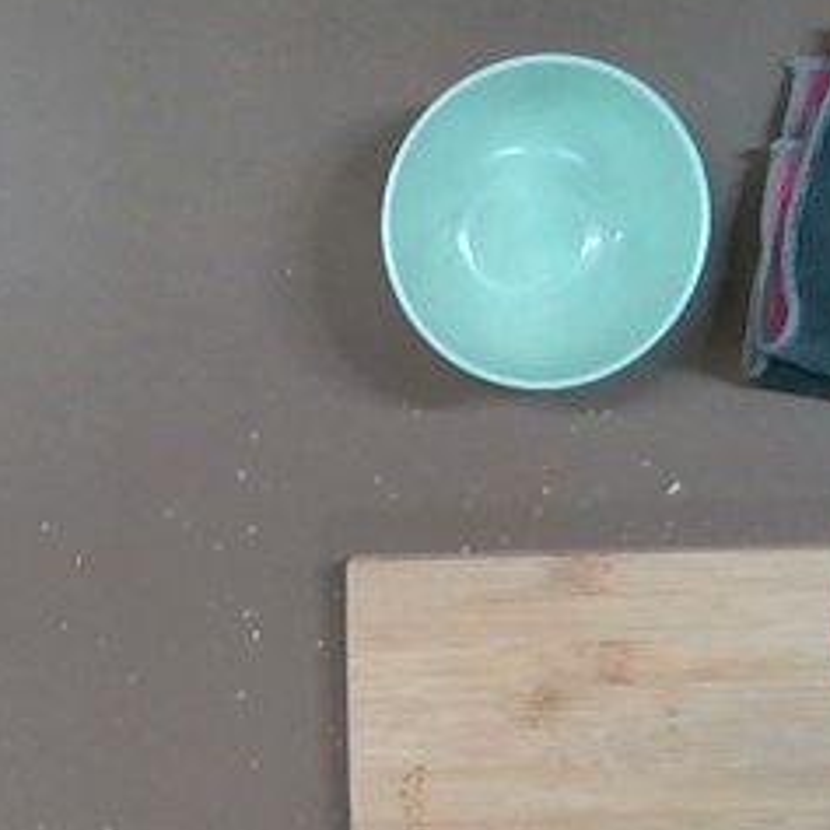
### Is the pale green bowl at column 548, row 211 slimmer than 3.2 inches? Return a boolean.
False

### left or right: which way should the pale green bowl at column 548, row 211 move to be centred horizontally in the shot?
Left

